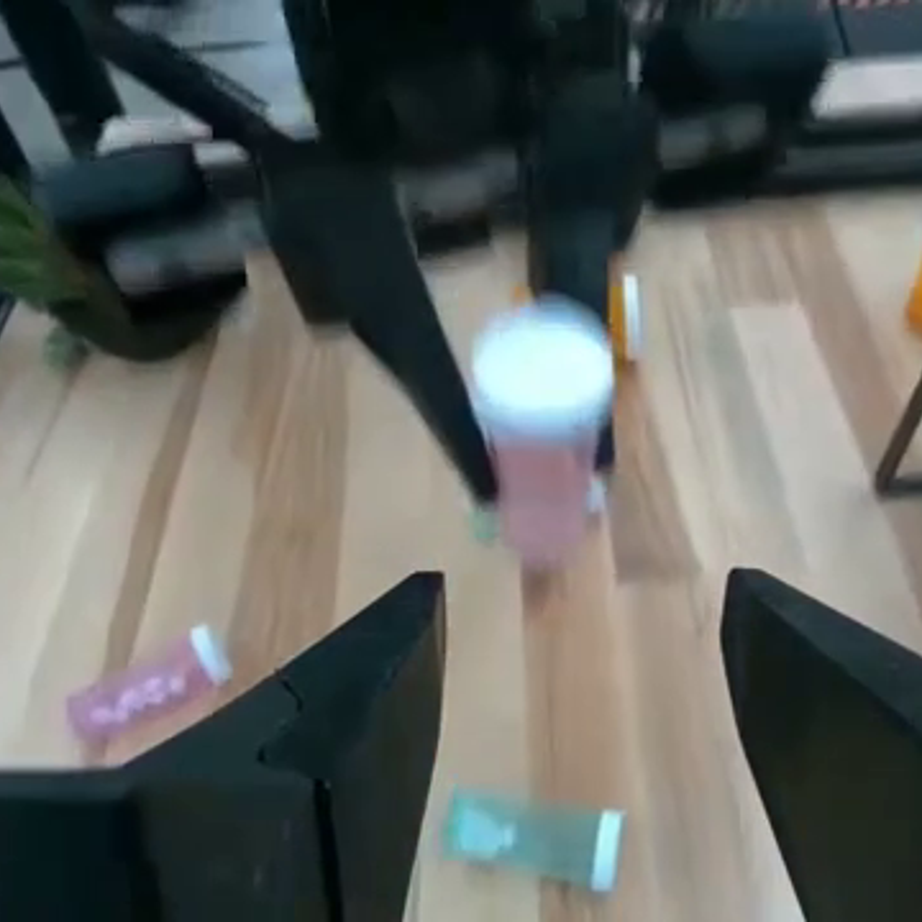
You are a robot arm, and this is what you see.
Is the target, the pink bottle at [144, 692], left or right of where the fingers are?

To line up with the pink bottle at [144, 692], the gripper must shift left.

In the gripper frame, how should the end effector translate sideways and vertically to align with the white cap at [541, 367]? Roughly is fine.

The alignment correction needed for the white cap at [541, 367] in the end effector's frame is 1 centimetre left and 2 centimetres up.

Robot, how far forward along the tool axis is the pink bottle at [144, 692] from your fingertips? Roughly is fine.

Projected onto the approach axis, the distance from the fingertips to the pink bottle at [144, 692] comes to 20 centimetres.

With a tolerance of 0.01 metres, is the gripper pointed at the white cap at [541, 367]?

No.

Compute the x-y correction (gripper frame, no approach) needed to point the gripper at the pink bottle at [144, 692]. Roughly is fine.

The in-plane displacement from the gripper axis to the pink bottle at [144, 692] amounts to 17 centimetres left and 16 centimetres down.

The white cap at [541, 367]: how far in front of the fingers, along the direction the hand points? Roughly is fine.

The approach depth from the fingertips to the white cap at [541, 367] is about 5 centimetres.

